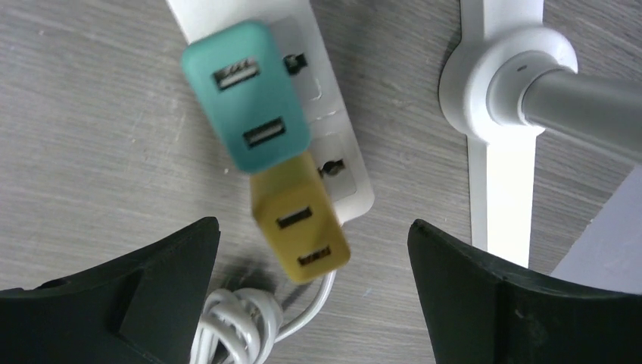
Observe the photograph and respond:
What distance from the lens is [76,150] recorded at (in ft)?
0.529

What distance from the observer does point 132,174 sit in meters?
0.171

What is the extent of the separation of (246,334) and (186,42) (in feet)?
0.479

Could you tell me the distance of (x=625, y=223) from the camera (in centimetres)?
23.4

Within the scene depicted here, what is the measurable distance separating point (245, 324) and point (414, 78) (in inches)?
6.16

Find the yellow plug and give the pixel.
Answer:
(300, 231)

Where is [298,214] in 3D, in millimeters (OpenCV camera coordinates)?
(-6, 10, 110)

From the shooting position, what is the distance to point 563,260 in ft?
0.825

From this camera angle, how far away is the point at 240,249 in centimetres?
20.1

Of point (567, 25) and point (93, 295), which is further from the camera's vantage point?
point (567, 25)

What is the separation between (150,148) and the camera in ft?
0.546

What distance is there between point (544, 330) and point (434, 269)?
55 mm

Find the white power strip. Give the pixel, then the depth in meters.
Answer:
[336, 151], 0.151 meters

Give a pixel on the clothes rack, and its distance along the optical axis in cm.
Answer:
(504, 83), 14.7 cm

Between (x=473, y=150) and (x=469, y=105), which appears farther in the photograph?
(x=473, y=150)

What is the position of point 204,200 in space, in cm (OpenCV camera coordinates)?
(-6.3, 0.8, 18.3)

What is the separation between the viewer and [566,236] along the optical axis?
0.241 m

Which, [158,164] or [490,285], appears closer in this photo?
[490,285]

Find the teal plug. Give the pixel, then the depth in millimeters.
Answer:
(245,95), 89 millimeters

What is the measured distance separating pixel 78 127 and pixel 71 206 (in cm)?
4.5

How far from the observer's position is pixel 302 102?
13.8 cm
